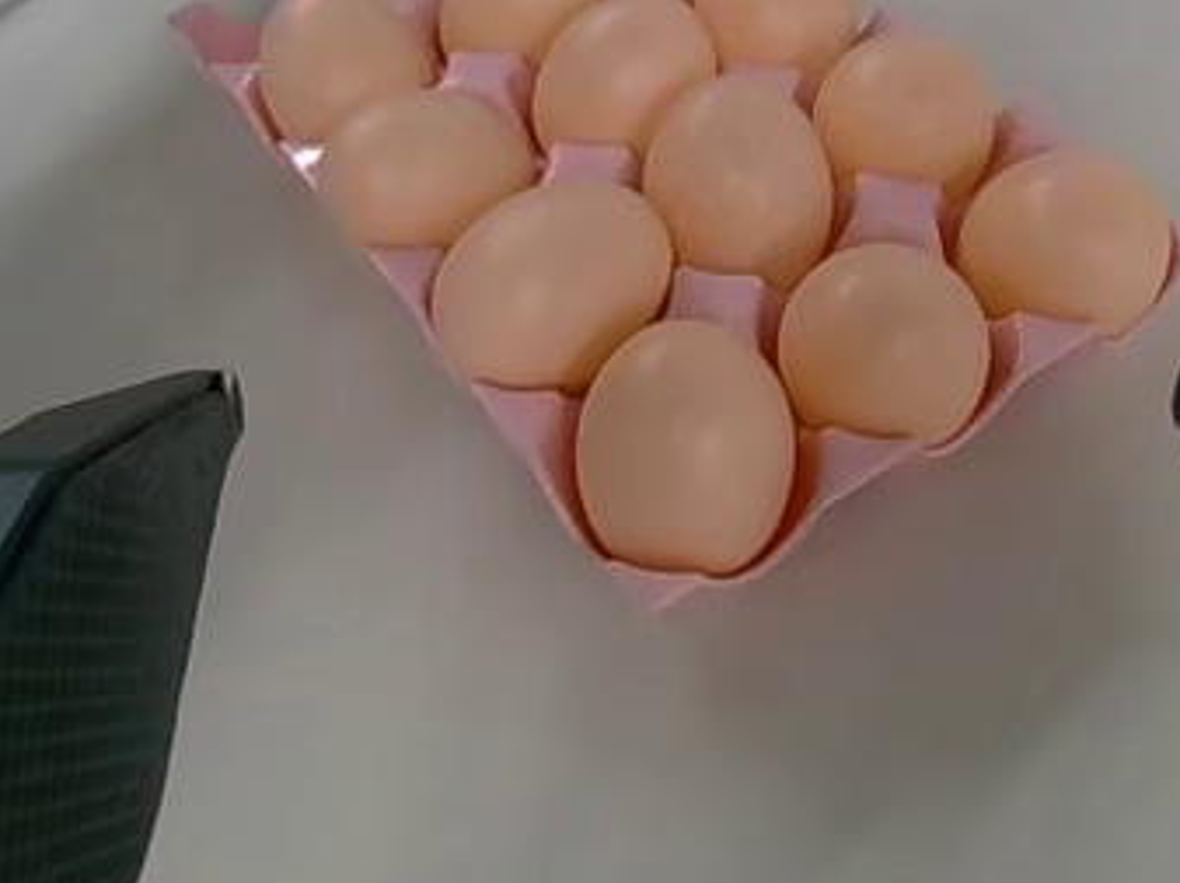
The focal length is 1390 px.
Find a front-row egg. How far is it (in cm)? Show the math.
Position in the image: (881, 340)
Edge pixels: (780, 325), (990, 357)
Apparent size = √((990 - 780)² + (357 - 325)²) = 212 px
Real size ≈ 3.9 cm
Distance from the camera = focal length · real size / apparent size = 1390 · 3.9 / 212 = 25.6 cm
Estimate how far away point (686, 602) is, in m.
0.264
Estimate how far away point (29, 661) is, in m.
0.068
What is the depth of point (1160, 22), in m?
0.380
